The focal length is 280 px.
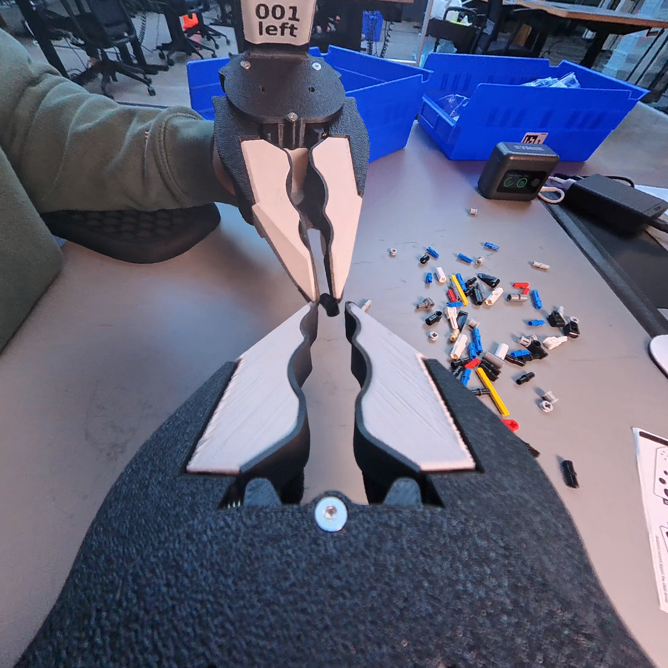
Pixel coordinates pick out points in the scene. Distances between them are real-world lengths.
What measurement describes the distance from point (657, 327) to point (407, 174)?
353 mm

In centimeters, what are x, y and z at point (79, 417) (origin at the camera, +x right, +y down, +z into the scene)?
(-17.0, 5.6, 18.7)

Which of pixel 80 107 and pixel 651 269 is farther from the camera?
pixel 651 269

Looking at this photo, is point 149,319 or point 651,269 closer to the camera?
point 149,319

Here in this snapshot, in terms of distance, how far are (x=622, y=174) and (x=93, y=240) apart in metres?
3.405

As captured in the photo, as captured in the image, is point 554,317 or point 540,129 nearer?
point 554,317

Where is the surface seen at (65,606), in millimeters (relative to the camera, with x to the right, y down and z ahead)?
(-42, 43, 44)

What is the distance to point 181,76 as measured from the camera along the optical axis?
10.041ft

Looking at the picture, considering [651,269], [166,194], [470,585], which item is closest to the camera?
[470,585]

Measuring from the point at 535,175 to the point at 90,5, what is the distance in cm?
362.3

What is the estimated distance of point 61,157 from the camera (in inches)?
10.40

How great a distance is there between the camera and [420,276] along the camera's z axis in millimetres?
293

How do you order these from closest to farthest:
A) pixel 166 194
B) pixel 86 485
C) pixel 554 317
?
pixel 86 485 → pixel 554 317 → pixel 166 194

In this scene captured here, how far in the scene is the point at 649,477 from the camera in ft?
0.599

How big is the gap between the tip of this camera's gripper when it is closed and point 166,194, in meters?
0.250

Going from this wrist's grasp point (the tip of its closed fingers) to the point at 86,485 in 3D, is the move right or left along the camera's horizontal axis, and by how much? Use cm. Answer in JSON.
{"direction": "left", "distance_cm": 14.5}

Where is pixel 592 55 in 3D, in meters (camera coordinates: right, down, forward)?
(2.006, -2.163, 2.176)

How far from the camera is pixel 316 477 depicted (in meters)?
0.174

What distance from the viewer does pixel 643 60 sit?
11.886 ft

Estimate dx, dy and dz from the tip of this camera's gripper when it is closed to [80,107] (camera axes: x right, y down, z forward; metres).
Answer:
(-0.237, -0.197, 0.109)

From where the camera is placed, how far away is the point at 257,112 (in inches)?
6.42

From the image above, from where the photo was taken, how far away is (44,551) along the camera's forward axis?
0.476 feet

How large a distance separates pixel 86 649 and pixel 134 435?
17.6 cm

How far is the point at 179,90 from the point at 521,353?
3.935m

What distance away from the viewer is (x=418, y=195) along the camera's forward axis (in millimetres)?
400

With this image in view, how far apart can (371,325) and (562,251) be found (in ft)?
1.148

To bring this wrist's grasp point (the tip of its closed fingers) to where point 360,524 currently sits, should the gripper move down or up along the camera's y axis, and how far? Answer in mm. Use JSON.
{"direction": "down", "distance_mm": 49}
